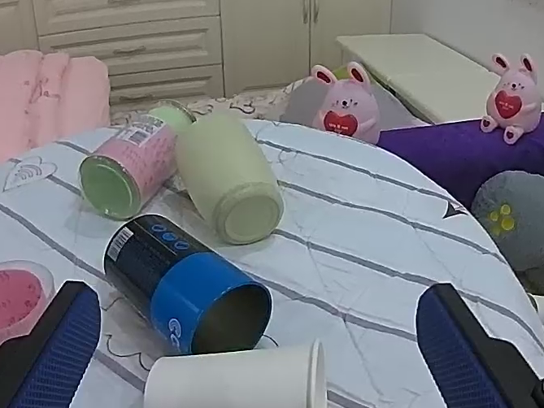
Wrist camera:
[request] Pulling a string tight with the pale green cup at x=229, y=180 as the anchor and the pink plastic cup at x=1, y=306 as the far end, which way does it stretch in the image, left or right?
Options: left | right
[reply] left
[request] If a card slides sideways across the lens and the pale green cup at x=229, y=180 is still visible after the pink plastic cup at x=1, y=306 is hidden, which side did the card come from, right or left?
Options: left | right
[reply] left
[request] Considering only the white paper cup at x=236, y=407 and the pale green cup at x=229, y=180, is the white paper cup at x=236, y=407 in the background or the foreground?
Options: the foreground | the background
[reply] the foreground
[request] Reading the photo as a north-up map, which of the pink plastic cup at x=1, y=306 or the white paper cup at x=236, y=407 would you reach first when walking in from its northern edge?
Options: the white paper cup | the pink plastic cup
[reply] the pink plastic cup
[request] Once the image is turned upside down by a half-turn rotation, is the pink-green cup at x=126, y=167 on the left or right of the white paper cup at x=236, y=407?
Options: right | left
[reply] right
